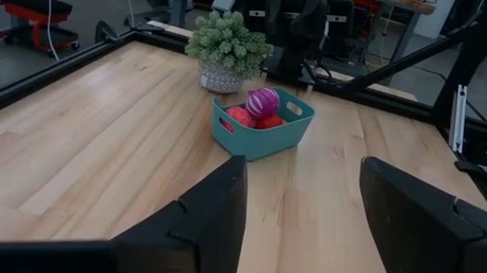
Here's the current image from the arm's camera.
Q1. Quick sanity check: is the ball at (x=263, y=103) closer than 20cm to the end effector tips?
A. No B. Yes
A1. A

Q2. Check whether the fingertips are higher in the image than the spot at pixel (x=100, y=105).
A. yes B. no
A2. B

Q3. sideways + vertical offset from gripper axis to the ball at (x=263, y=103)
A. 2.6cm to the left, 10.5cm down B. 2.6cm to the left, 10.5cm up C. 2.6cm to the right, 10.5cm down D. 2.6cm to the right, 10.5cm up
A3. A

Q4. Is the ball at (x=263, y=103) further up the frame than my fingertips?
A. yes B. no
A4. A

